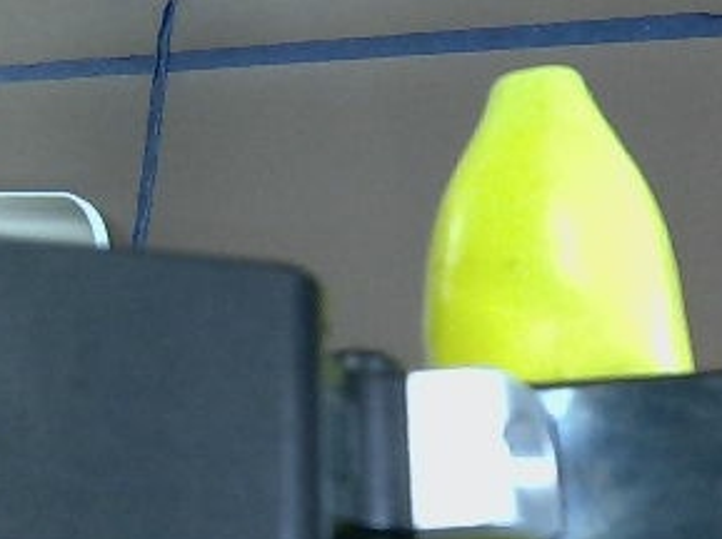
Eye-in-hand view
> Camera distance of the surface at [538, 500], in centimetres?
Somewhere near 11.4 centimetres.
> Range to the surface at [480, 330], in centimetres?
It's about 14.4 centimetres away.
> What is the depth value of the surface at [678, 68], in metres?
The surface at [678, 68] sits about 0.442 metres away.
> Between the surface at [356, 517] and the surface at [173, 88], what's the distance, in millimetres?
It comes to 515 millimetres.
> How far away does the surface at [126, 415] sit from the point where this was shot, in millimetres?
That's 98 millimetres.
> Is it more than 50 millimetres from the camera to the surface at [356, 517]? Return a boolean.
true
